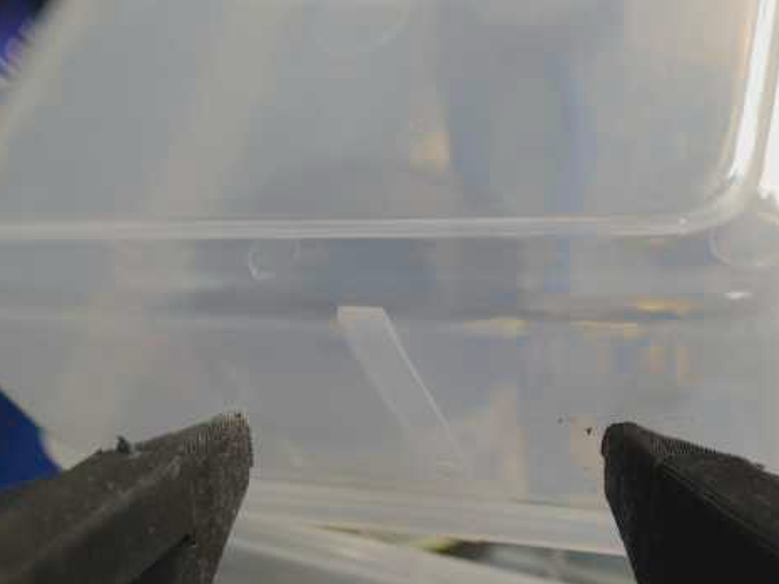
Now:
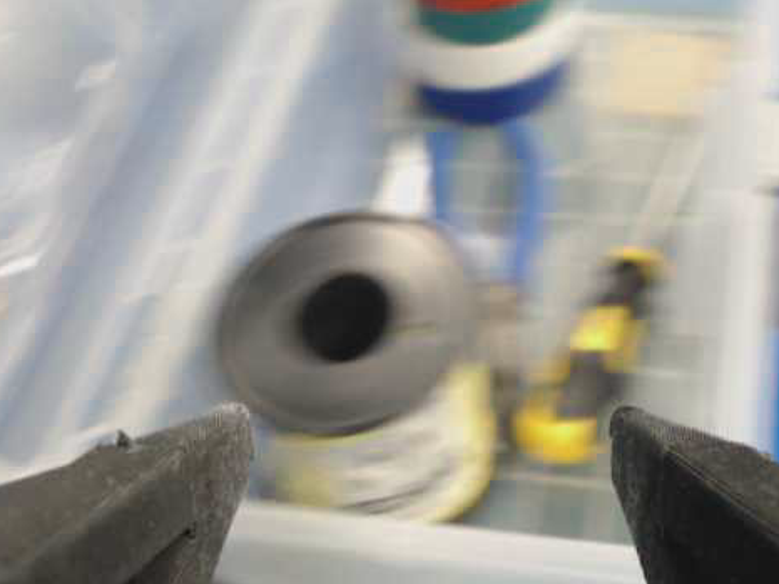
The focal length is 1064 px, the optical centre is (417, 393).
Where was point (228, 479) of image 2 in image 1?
on the gripper
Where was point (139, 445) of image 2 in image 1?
on the gripper
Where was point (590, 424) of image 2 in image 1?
hidden
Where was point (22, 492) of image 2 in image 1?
on the gripper
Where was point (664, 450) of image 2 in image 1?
on the gripper
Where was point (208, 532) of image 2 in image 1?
on the gripper
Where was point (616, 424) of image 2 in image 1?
on the gripper
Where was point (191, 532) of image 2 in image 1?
on the gripper
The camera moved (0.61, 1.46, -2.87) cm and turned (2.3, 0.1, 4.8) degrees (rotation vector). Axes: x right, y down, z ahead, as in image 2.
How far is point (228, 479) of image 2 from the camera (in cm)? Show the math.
Match in image 1: it moves with the camera, so can't triangulate
Depth ~ 15.5 cm
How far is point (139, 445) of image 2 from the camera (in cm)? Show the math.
Match in image 1: it moves with the camera, so can't triangulate
Depth ~ 13.8 cm
